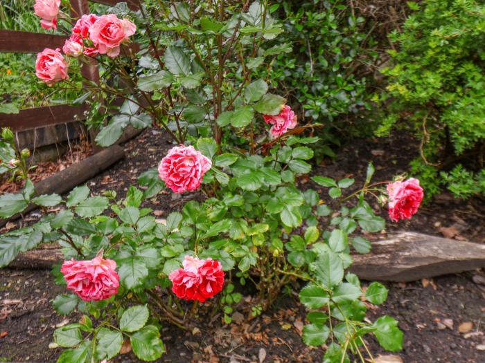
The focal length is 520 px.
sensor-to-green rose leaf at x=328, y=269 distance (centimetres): 70
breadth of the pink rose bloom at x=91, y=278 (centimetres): 8
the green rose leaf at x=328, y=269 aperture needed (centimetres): 4
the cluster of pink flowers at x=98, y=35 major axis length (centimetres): 11
